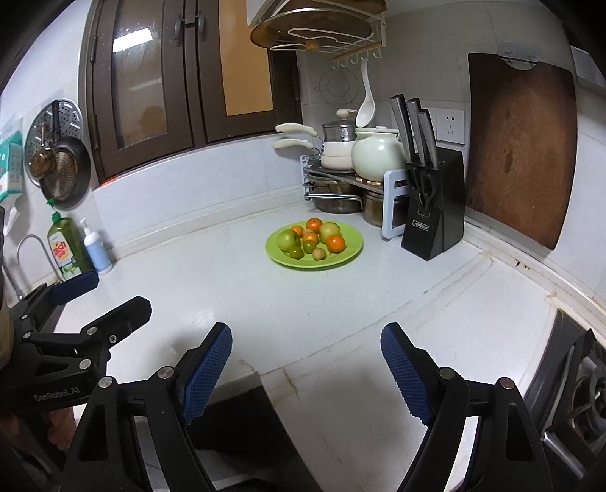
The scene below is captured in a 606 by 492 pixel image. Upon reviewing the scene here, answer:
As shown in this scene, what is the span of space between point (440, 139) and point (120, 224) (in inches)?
38.20

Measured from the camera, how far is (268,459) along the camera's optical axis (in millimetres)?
191

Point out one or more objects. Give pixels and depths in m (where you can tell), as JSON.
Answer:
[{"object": "stove", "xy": [575, 390]}, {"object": "green plate", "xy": [349, 256], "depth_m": 0.459}]

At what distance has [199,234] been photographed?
2.207 feet

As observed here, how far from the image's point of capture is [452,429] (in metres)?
0.047

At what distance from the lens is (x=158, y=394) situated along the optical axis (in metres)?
0.062

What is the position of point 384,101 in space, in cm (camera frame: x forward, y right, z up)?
(57.9, 24.6, 50.0)

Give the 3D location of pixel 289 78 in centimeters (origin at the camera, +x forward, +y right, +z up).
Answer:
(65.9, -5.8, 66.3)

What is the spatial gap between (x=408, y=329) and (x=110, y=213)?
84.3 cm

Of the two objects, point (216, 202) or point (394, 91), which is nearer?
point (394, 91)

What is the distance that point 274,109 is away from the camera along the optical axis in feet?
2.301

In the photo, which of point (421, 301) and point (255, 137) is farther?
point (255, 137)

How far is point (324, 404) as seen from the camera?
23.4 centimetres

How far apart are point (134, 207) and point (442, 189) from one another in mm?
818

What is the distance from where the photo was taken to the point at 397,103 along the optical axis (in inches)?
12.43

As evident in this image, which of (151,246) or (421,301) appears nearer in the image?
(421,301)

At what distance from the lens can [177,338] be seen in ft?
1.083

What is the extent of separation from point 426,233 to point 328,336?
0.963ft
